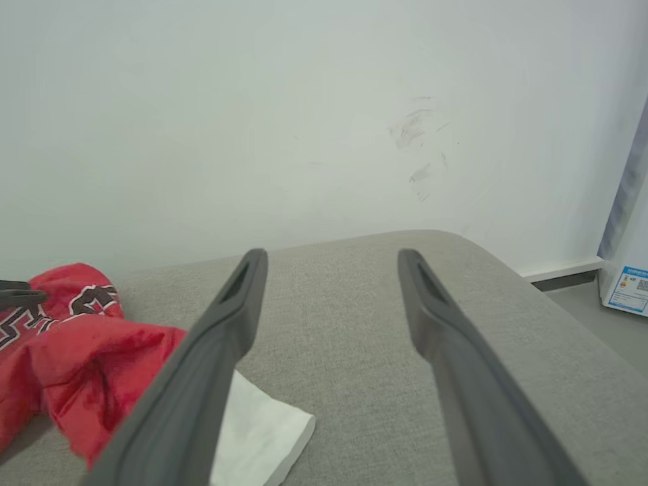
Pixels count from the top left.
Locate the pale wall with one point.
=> x=234, y=102
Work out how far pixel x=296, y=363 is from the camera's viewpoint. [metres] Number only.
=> 0.273
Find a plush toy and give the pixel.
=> Not in frame
